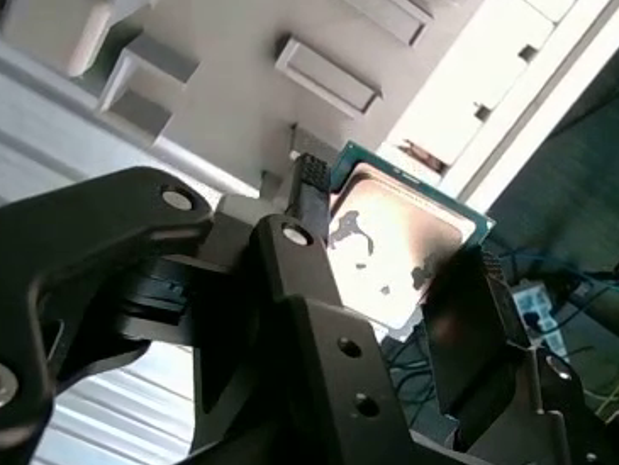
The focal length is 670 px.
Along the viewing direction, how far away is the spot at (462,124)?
approximately 388 mm
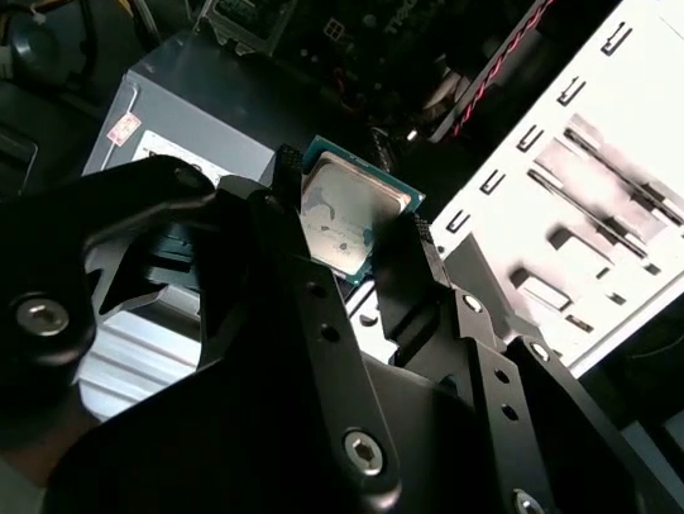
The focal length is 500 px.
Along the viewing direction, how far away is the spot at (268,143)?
approximately 214 mm
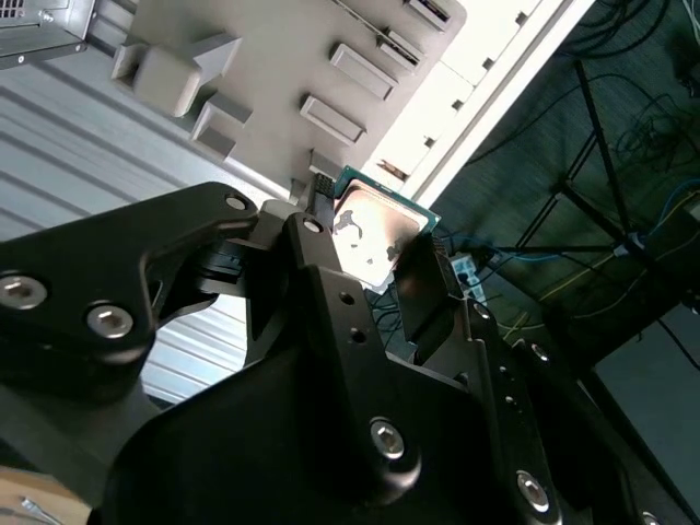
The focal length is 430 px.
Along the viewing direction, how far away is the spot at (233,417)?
approximately 63 mm
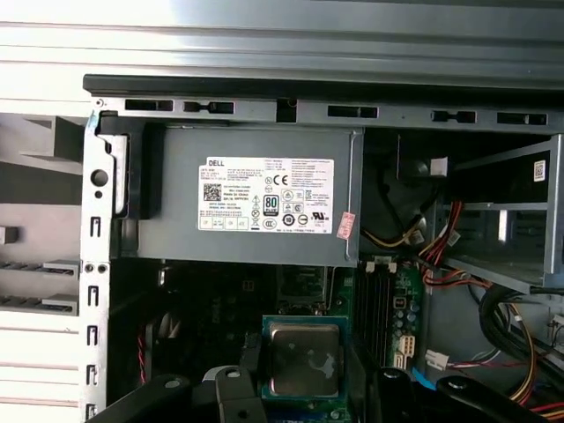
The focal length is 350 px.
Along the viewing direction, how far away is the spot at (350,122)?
approximately 190 mm
